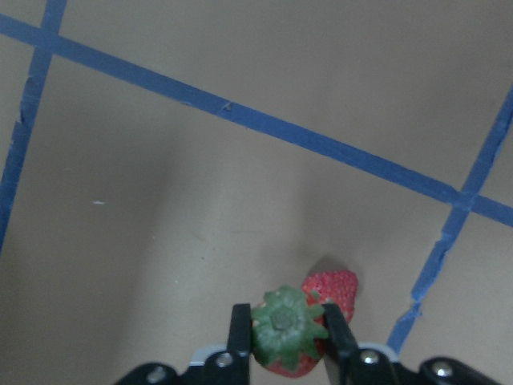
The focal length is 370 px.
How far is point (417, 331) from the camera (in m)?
0.217
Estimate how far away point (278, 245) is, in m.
0.208
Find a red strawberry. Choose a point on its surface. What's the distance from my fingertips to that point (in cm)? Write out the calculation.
Where the fingertips would meet: at (285, 327), depth ≈ 16.0 cm
Red strawberry: at (335, 286), depth ≈ 19.0 cm
Forward = object depth - fingertip depth = 19.0 - 16.0 = 3.0 cm
Right of the fingertips ≈ 2.8 cm
Down from the fingertips ≈ -1.0 cm
Total distance = √(forward² + right² + down²) = √(3.0² + 2.8² + (-1.0)²) = 4.2 cm
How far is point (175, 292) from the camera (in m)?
0.215
